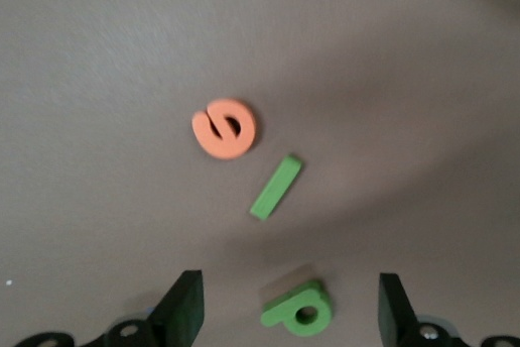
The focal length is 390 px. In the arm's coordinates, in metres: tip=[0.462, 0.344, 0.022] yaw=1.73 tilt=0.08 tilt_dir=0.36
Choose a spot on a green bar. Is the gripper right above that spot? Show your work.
Green bar: at (288, 169)
Spot straight below the gripper: (295, 257)
Gap right in the image ≈ -0.002 m
Gap up in the image ≈ 0.046 m
Image right, in the arm's axes = (cos(yaw), sin(yaw)) = (cos(1.73), sin(1.73)) = (-0.159, 0.987)
Image up, in the arm's axes = (-sin(yaw), cos(yaw)) = (-0.987, -0.159)
Move = gap right × image right + gap up × image up = -0.002 × (-0.159, 0.987) + 0.046 × (-0.987, -0.159) = (-0.045, -0.009) m
Target = tip + move = (0.462, 0.344) + (-0.045, -0.009) = (0.417, 0.335) m
Length of the move = √((-0.045)² + (-0.009)²) = 0.046 m
Lined up (within 0.02 m)? 0.046 ≥ 0.02, so no
